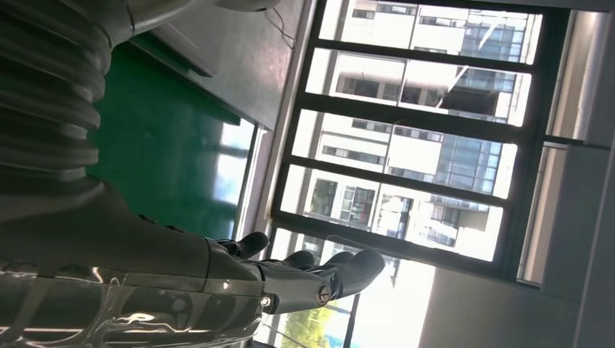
Operator: What's the z-distance of the spot at pixel (314, 56) from the camera?
[A] 4.6 feet
[B] 7.6 feet
[C] 2.7 feet
[D] 1.6 feet
Robot: B
Operator: What's the as-the-crow-flies distance from the spot at pixel (527, 164) to the spot at pixel (513, 219)?
[A] 0.7 feet
[B] 2.0 feet
[C] 0.4 feet
[D] 1.2 feet
Robot: D
Operator: Which one is more in the foreground, the spot at pixel (527, 164) or the spot at pixel (191, 223)?
[A] the spot at pixel (191, 223)
[B] the spot at pixel (527, 164)
Robot: A
Operator: the depth at the spot at pixel (388, 252)?
[A] 11.5 feet
[B] 6.8 feet
[C] 19.3 feet
[D] 4.0 feet
Robot: B
Operator: Tell me the distance between the camera and the spot at pixel (513, 219).
[A] 3.6 feet
[B] 6.3 feet
Robot: B
